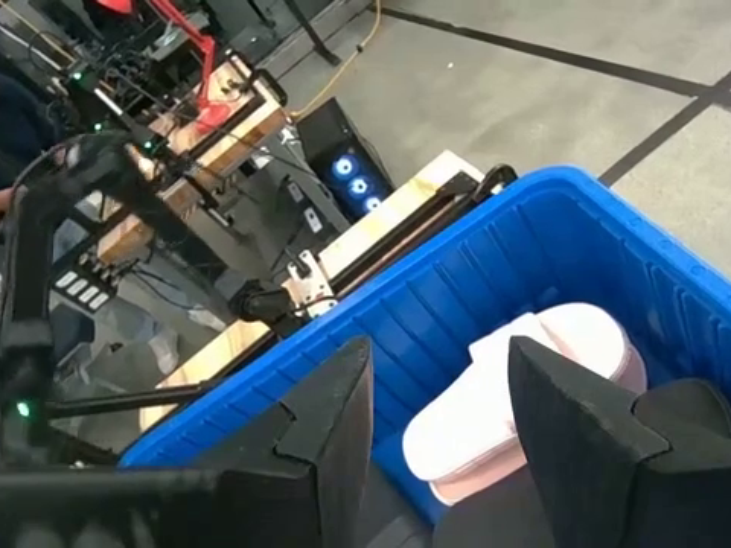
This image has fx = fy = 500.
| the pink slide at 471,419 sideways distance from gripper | Right by 5.6 cm. |
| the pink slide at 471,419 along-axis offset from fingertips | 31.2 cm. |
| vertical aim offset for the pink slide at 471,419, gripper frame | Down by 25.6 cm. |
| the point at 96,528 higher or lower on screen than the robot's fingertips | Lower. |
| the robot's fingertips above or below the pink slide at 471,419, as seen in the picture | Above. |
